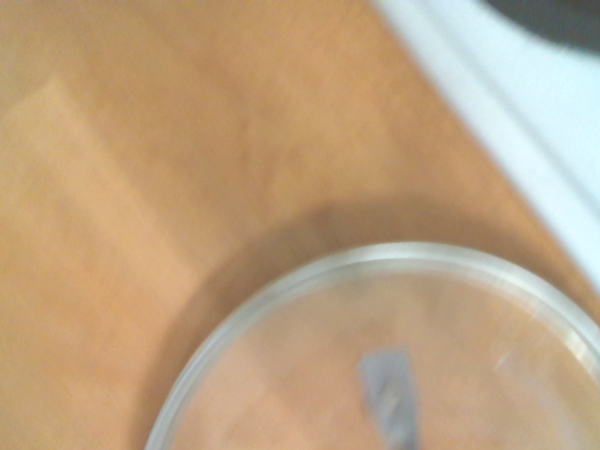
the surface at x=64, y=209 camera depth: 18.7 centimeters
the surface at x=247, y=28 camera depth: 20.1 centimeters
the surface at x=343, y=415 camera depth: 18.4 centimeters
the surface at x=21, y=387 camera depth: 17.8 centimeters
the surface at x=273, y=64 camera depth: 20.0 centimeters
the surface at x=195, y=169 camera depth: 19.2 centimeters
